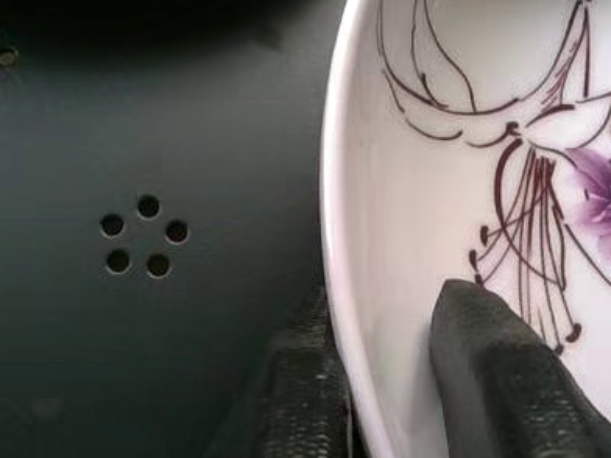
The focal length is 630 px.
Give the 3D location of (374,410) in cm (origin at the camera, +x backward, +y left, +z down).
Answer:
(-7.4, -0.8, 2.2)

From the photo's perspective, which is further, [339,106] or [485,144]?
[485,144]

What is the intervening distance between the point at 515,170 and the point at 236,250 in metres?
0.054

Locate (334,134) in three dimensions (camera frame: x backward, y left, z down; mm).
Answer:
(-94, -4, -14)

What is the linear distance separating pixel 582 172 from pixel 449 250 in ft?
0.107

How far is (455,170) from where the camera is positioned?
11.3 centimetres

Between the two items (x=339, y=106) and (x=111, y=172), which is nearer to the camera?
(x=339, y=106)

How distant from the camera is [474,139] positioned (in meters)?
0.115

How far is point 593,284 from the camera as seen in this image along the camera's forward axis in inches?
4.53

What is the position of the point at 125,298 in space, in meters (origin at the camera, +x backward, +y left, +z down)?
(-0.116, 0.032, 0.013)

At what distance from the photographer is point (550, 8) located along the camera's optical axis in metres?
0.123

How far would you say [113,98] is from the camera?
12.8cm

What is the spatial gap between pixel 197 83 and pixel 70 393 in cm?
6.4

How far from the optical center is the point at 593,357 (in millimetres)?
111

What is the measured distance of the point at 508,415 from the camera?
0.064m

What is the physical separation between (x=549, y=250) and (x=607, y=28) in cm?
4.7

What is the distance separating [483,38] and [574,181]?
3.2cm

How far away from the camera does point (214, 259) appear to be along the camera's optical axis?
11.8cm

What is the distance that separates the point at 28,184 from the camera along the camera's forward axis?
0.122 metres

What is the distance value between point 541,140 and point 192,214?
2.65 inches
